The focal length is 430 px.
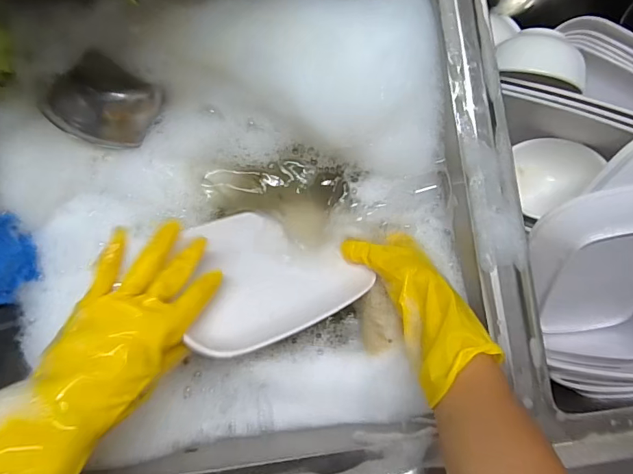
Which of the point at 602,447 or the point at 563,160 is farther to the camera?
the point at 563,160

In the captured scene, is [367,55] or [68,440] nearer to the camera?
[68,440]

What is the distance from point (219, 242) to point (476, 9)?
35.1cm

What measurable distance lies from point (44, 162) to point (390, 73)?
357 mm

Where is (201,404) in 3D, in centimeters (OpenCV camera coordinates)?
(-11.9, 17.0, 46.2)

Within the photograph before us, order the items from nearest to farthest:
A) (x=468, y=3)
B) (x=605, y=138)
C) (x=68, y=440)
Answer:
1. (x=68, y=440)
2. (x=468, y=3)
3. (x=605, y=138)

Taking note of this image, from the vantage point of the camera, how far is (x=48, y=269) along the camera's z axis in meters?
0.431

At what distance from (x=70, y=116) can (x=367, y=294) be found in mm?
370

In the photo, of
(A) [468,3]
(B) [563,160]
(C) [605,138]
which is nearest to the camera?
(A) [468,3]

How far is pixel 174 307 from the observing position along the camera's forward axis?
1.173 ft

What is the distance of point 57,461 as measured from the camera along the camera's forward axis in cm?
29.4

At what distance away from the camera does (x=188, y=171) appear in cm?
45.7

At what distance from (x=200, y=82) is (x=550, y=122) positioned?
0.401 m

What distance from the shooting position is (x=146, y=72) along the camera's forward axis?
0.426m

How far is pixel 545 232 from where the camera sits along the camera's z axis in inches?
15.65

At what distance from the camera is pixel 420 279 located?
1.379 ft

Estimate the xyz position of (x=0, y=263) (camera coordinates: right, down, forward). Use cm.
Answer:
(-28.6, 2.2, 38.4)

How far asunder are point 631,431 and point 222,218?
0.444 meters

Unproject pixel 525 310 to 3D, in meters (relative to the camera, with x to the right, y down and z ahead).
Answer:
(0.193, 0.066, 0.414)

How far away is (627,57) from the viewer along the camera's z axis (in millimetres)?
446

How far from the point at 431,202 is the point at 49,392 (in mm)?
391

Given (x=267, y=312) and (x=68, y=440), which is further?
(x=267, y=312)

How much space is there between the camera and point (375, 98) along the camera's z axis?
0.413 metres
